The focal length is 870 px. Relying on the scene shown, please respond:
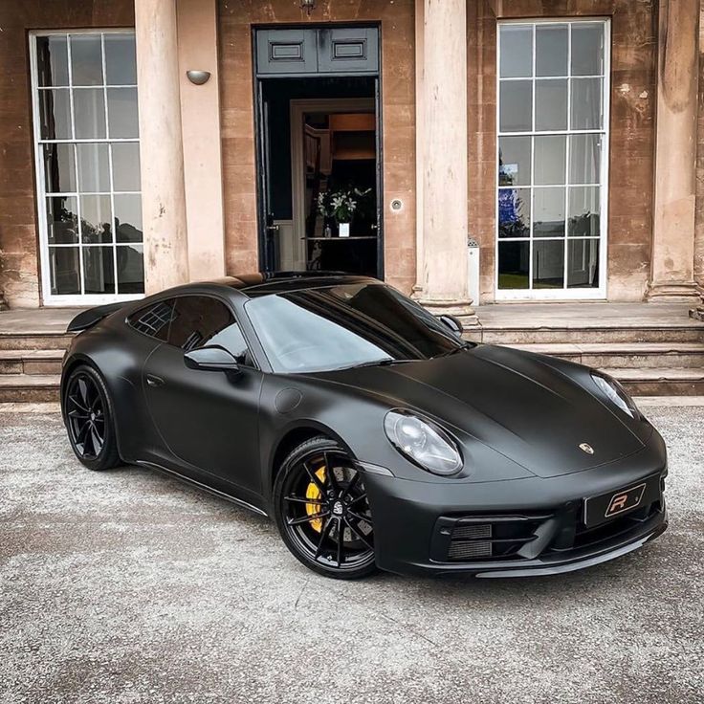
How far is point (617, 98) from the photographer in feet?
35.4

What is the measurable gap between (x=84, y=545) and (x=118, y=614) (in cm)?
92

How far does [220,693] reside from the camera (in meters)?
2.99

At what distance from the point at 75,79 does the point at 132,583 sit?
886cm

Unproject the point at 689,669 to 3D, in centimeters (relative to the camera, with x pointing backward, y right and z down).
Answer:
(-308, 119, 112)

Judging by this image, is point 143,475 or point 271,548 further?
point 143,475

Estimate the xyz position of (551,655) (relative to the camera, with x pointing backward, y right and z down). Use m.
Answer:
(-3.19, 0.73, 1.12)

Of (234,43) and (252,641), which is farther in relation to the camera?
(234,43)

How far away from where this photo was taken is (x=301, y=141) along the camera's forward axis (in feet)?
47.7

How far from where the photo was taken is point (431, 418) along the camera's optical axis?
3807 mm

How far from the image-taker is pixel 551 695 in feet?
9.57

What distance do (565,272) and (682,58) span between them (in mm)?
2848

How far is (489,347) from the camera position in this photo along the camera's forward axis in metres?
5.05

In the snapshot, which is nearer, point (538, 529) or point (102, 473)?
point (538, 529)

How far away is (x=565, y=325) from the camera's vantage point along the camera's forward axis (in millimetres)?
8703

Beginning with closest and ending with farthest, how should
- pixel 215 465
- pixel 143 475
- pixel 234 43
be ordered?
1. pixel 215 465
2. pixel 143 475
3. pixel 234 43

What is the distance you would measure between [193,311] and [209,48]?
261 inches

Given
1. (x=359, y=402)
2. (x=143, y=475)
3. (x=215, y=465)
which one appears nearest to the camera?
(x=359, y=402)

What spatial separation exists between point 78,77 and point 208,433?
8.07m

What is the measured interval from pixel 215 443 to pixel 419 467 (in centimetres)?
142

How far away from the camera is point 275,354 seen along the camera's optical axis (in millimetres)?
4480

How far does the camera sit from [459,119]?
8.55 meters

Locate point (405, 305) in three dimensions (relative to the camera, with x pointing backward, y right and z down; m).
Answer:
(-5.29, 0.32, -0.28)
